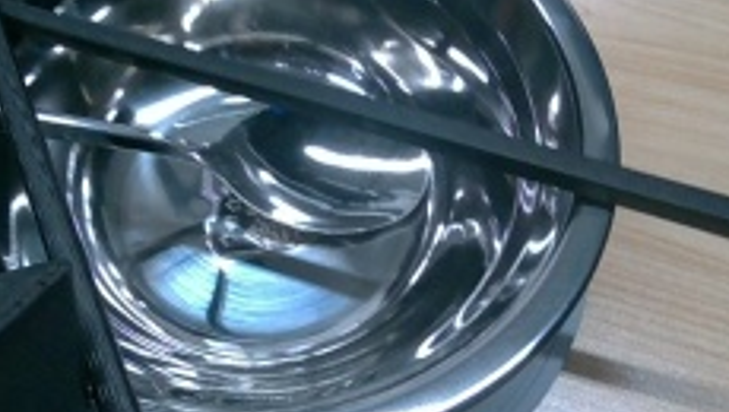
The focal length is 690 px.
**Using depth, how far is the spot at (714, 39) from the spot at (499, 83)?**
I get 0.103 meters.

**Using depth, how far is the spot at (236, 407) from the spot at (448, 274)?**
I get 0.059 meters.

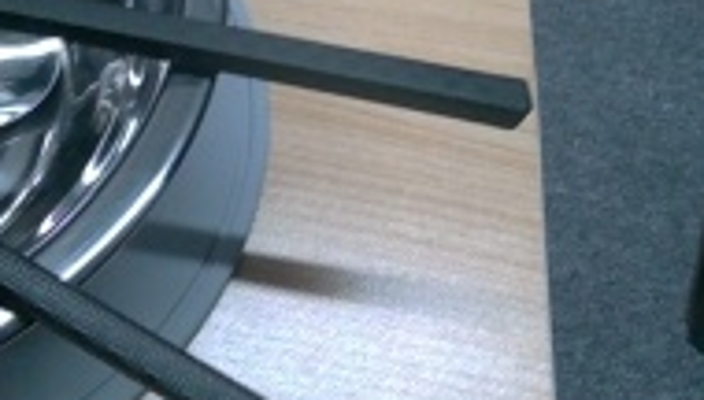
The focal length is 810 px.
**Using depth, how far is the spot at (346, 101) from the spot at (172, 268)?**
I get 0.056 meters.

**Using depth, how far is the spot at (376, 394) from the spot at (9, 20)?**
I get 0.094 meters.

